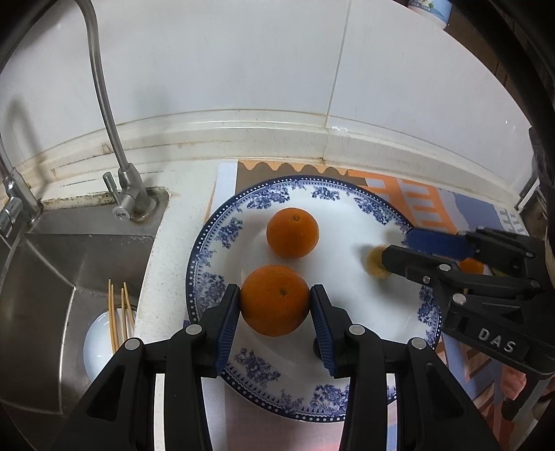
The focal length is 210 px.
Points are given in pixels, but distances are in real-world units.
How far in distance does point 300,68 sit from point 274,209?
0.161 m

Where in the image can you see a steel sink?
[52, 278]

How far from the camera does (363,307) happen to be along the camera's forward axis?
146 millimetres

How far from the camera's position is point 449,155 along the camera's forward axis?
25.6 centimetres

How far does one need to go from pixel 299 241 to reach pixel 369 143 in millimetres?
190

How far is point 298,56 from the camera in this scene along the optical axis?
0.546 ft

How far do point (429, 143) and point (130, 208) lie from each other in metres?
0.407

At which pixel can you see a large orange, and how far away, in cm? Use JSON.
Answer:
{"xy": [275, 300], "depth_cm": 9.9}

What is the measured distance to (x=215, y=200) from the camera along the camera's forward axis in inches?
8.10

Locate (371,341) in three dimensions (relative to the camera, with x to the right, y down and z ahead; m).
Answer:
(0.036, 0.040, 0.067)

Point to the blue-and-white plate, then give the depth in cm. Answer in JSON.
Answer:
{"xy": [222, 229], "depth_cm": 17.0}

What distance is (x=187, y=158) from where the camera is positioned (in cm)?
24.5

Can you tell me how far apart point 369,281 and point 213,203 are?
6.31 inches

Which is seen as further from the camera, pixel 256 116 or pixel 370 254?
pixel 256 116

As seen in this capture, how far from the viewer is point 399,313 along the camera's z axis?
14.3cm

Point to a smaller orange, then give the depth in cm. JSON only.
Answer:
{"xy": [292, 232], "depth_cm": 14.9}

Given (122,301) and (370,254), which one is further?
(122,301)

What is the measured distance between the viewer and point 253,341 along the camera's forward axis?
123 millimetres

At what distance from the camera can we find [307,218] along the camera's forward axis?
155mm

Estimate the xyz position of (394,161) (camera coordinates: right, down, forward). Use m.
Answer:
(0.174, -0.109, 0.262)

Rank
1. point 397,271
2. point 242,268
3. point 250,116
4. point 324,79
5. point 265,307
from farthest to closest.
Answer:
point 250,116
point 324,79
point 242,268
point 397,271
point 265,307

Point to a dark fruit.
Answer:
[316, 347]
